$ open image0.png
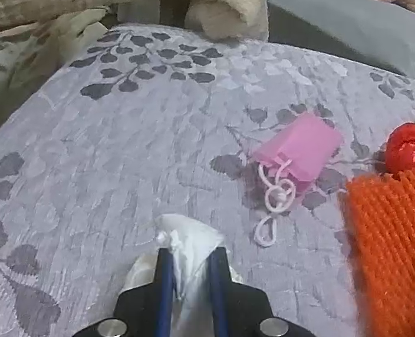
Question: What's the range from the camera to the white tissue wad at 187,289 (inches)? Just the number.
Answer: 4.7

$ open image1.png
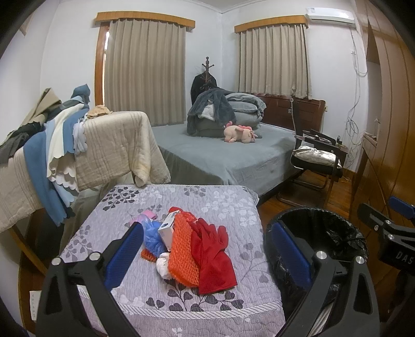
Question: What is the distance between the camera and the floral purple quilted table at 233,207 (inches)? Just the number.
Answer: 20.2

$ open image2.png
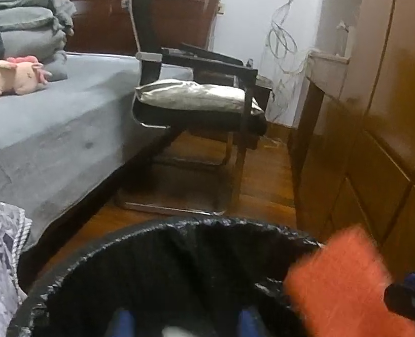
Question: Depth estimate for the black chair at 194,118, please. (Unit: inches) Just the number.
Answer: 43.1

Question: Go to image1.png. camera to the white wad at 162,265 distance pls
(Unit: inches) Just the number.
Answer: 10.9

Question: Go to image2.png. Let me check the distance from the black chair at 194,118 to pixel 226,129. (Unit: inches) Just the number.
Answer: 4.7

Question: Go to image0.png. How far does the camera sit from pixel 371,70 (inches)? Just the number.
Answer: 15.9

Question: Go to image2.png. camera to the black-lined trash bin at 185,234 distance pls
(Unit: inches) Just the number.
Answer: 12.2

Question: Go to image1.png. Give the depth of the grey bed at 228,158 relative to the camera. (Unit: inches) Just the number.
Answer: 40.1

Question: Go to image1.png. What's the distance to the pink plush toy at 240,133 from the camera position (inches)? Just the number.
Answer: 54.9

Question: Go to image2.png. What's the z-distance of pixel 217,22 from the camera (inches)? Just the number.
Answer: 85.8

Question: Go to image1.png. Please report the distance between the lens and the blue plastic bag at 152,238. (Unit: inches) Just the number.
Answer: 12.4

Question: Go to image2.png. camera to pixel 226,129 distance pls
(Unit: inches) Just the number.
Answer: 43.8

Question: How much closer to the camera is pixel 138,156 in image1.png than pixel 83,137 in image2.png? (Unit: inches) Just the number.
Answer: 13.6

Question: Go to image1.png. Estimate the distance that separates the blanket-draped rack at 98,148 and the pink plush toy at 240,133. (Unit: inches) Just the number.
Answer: 46.2

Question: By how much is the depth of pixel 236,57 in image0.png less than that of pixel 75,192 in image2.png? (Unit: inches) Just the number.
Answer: 21.7

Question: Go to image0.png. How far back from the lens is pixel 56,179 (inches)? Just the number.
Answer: 8.6

